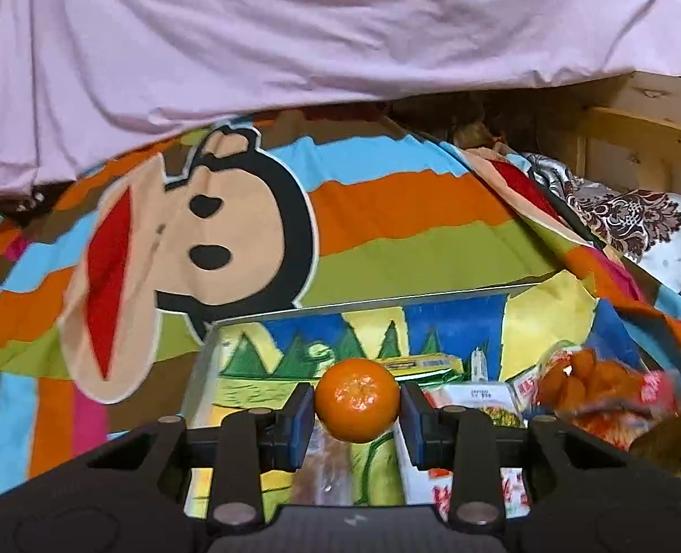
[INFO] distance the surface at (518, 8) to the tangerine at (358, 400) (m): 0.582
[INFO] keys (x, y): keys not visible
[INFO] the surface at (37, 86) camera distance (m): 0.563
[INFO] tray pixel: (465, 295)
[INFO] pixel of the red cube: no red cube in view
